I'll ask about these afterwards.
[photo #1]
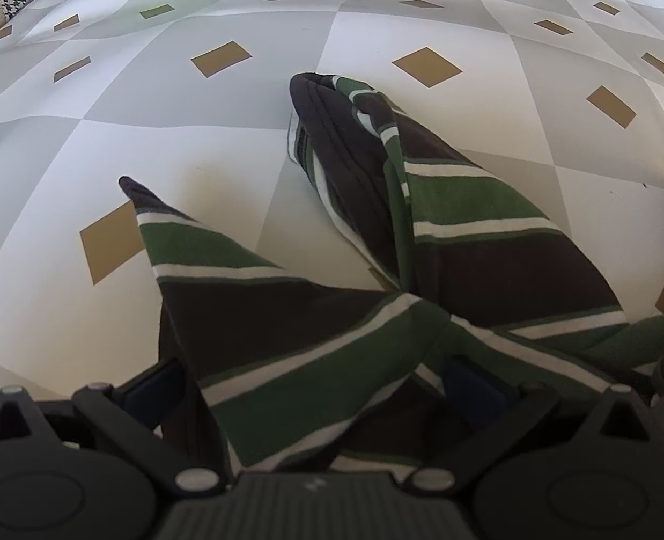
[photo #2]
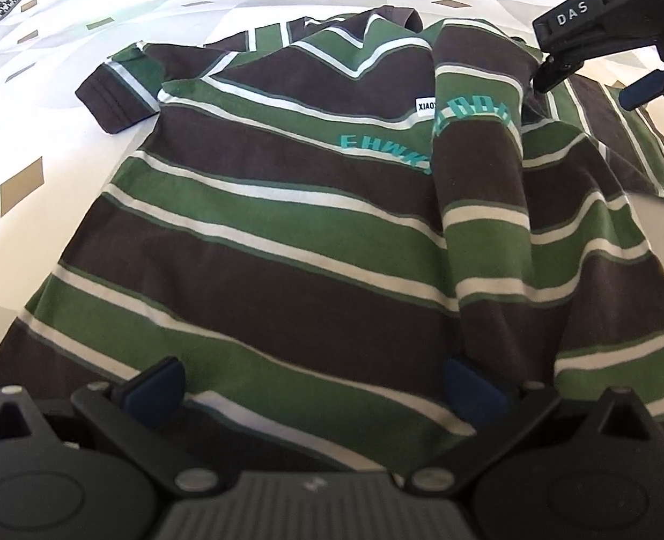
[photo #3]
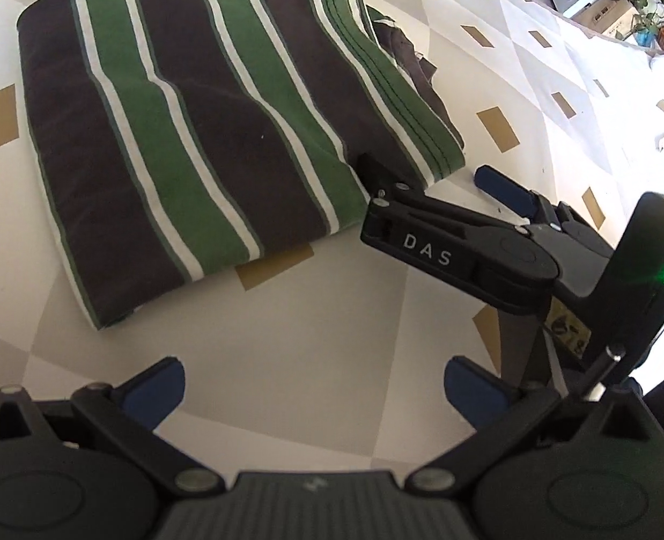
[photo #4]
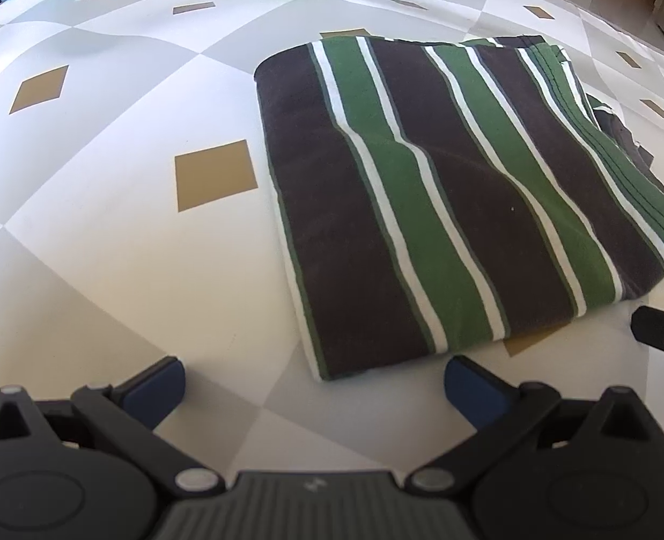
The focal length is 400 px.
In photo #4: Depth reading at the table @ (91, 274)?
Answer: 166 mm
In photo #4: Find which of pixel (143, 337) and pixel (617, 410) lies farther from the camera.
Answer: pixel (143, 337)
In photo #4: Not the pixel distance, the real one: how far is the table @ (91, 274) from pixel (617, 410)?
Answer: 207 mm
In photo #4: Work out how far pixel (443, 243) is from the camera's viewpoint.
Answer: 170 mm
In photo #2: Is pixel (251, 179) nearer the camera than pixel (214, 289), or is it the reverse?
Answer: pixel (214, 289)
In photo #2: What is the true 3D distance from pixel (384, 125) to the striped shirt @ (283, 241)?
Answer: 98 mm
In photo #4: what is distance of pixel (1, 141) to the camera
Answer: 191 mm
